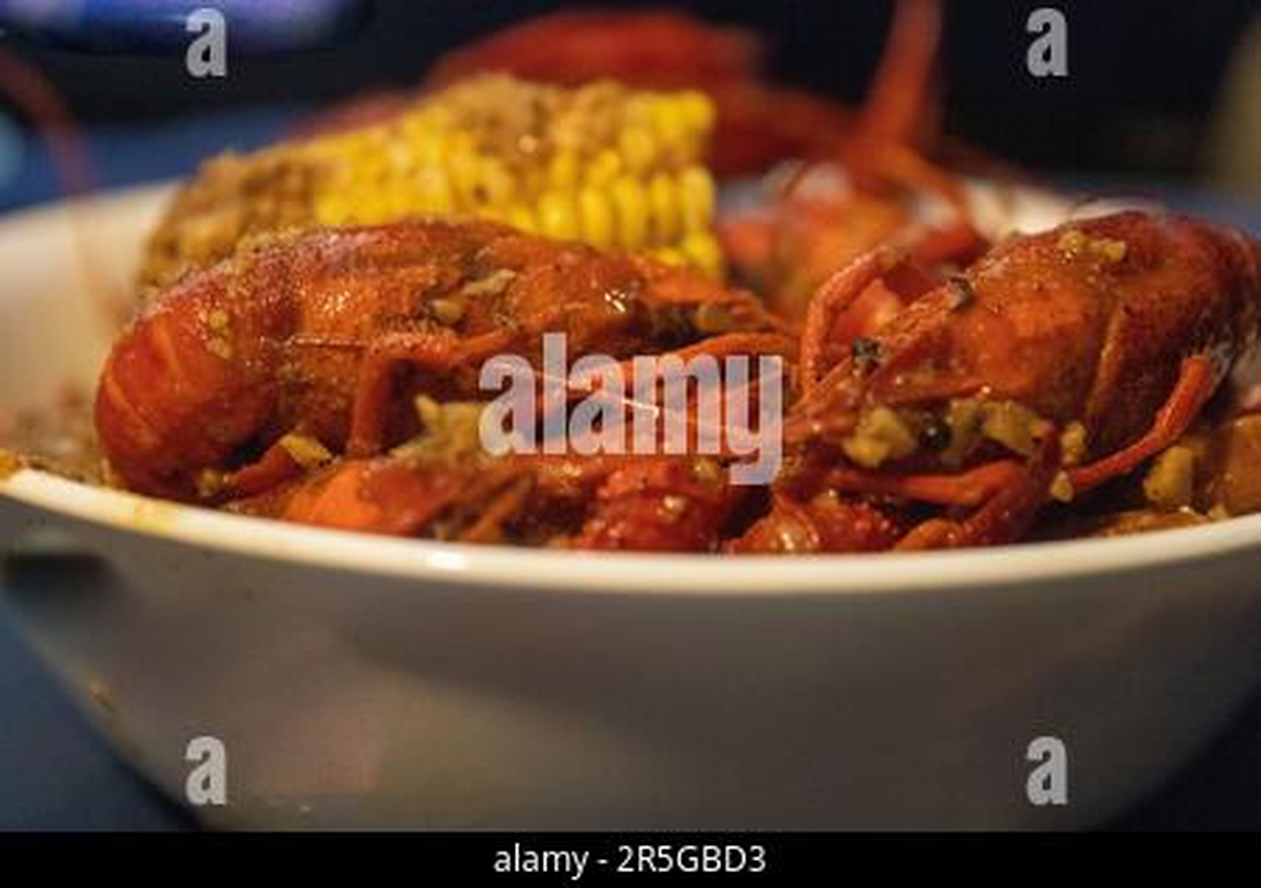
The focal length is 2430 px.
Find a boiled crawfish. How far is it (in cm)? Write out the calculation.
Pixel: (371, 345)
Opposite edges: (96, 401), (746, 295)
Span in pixels = √((746 − 96)² + (401 − 295)²) = 659 px
Physical span ≈ 7.4 cm
Depth = focal length × physical span ÷ span in pixels = 2430 × 7.4 ÷ 659 = 27.3 cm
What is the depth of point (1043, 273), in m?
0.269
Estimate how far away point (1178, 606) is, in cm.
24.4
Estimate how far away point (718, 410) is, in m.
0.263
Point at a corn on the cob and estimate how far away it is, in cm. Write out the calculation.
Pixel: (474, 172)
Opposite edges: (177, 200), (704, 149)
Span in pixels = √((704 − 177)² + (200 − 149)²) = 529 px
Physical span ≈ 7.4 cm
Depth = focal length × physical span ÷ span in pixels = 2430 × 7.4 ÷ 529 = 34.0 cm
